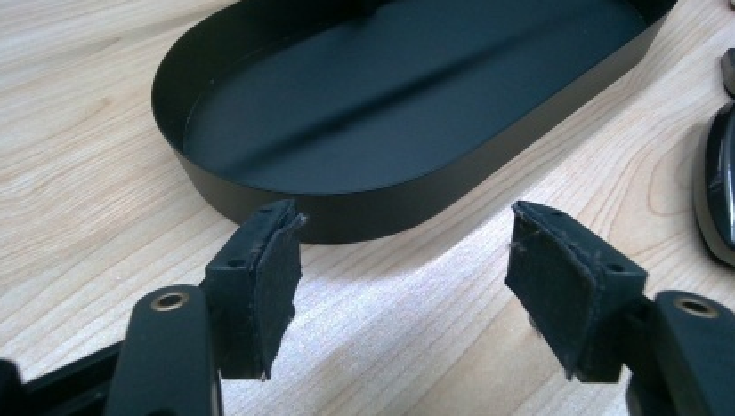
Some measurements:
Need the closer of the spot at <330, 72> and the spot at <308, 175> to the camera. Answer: the spot at <308, 175>
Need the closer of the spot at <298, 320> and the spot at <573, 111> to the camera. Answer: the spot at <298, 320>
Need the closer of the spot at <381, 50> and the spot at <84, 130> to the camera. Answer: the spot at <84, 130>
